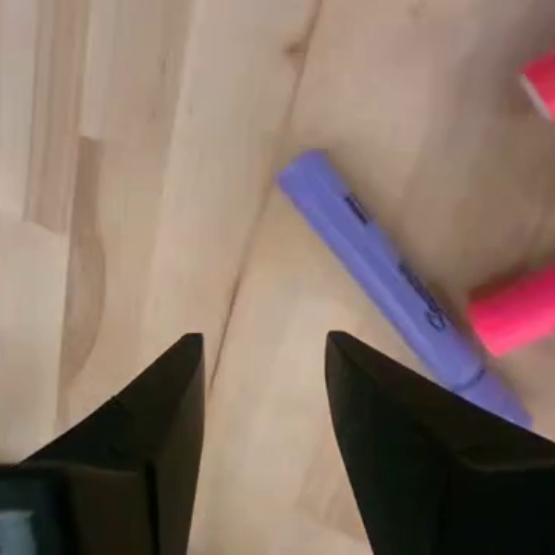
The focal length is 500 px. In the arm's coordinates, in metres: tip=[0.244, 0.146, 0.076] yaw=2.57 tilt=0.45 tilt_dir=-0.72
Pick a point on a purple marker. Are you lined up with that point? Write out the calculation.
Purple marker: pixel (392, 293)
Where the gripper would land: (354, 270)
Gap right in the image ≈ 0.013 m
Gap up in the image ≈ -0.007 m
Image right, in the arm's axes = (cos(yaw), sin(yaw)) = (cos(2.57), sin(2.57)) = (-0.841, 0.541)
Image up, in the arm's axes = (-sin(yaw), cos(yaw)) = (-0.541, -0.841)
Move = gap right × image right + gap up × image up = 0.013 × (-0.841, 0.541) + (-0.007) × (-0.541, -0.841) = (-0.007, 0.013) m
New position = tip + move = (0.244, 0.146) + (-0.007, 0.013) = (0.237, 0.159) m
Distance to move = √((-0.007)² + 0.013²) = 0.015 m
Lined up (within 0.02 m)? 0.015 < 0.02, so yes
